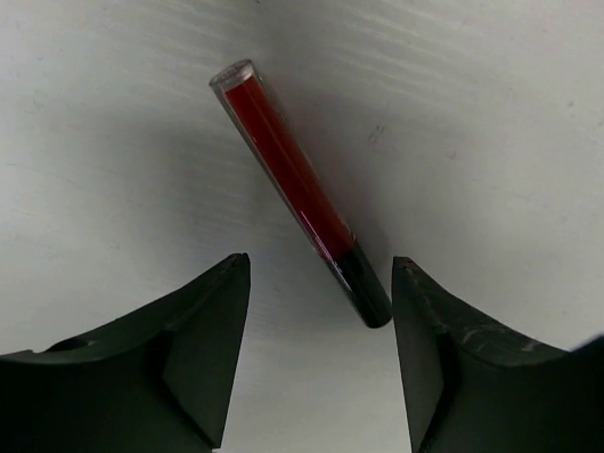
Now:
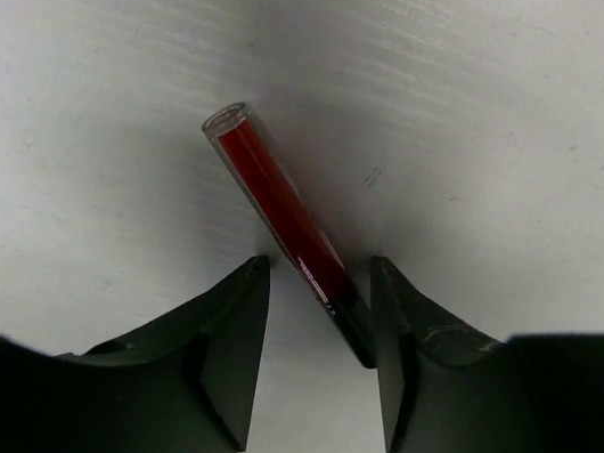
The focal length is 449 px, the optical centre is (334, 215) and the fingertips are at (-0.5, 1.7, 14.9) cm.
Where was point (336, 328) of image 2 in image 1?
[341, 288]
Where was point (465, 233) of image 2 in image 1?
[466, 192]
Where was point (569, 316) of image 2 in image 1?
[568, 278]
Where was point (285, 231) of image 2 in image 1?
[289, 187]
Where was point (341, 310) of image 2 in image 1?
[346, 269]
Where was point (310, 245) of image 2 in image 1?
[314, 202]
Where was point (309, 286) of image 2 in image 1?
[312, 243]
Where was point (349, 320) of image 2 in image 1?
[355, 283]
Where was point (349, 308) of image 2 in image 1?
[357, 275]
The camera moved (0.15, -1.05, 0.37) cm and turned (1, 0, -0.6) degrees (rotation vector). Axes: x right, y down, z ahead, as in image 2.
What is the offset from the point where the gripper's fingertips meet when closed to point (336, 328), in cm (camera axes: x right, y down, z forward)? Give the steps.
Match in image 1: (341, 288)
Lens distortion: small
Without the rotation = (341, 288) rotated by (-1, 0, 0.6) degrees = (340, 296)
Parallax in y = 296 - 328 = -32 px
Pixels from centre = 296 - 215 = 81 px
Depth = (focal length * move down - pixels from centre * move ahead) / parallax = (449 * (-1.05) - 81 * 0.37) / (-32) = (-471.45 - 29.97) / (-32) = -501.42 / (-32) = 15.7 cm
Right of the camera = (x - centre x) * depth / focal length = (336 - 334) * 15.7 / 449 = 0.1 cm
Down from the camera = (y - centre y) * depth / focal length = (328 - 215) * 15.7 / 449 = 4.0 cm
Offset = (right, down, depth) - fingertips = (0.1, 4.0, 15.7) - (-0.5, 1.7, 14.9) = (0.6, 2.3, 0.8) cm
If I closed now, would that point be between the fingertips? no
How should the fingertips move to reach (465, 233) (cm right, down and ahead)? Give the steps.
Match in image 1: (466, 192)
Lens distortion: small
Without the rotation = (466, 192) rotated by (-1, 0, 0.6) degrees = (466, 201)
Parallax in y = 201 - 233 = -32 px
Pixels from centre = 201 - 215 = -14 px
Depth = (focal length * move down - pixels from centre * move ahead) / parallax = (449 * (-1.05) - (-14) * 0.37) / (-32) = (-471.45 - (-5.18)) / (-32) = -466.27 / (-32) = 14.6 cm
Right of the camera = (x - centre x) * depth / focal length = (465 - 334) * 14.6 / 449 = 4.3 cm
Down from the camera = (y - centre y) * depth / focal length = (233 - 215) * 14.6 / 449 = 0.6 cm
Offset = (right, down, depth) - fingertips = (4.3, 0.6, 14.6) - (-0.5, 1.7, 14.9) = (4.8, -1.1, -0.3) cm
If I closed now, would that point be between the fingertips? maybe
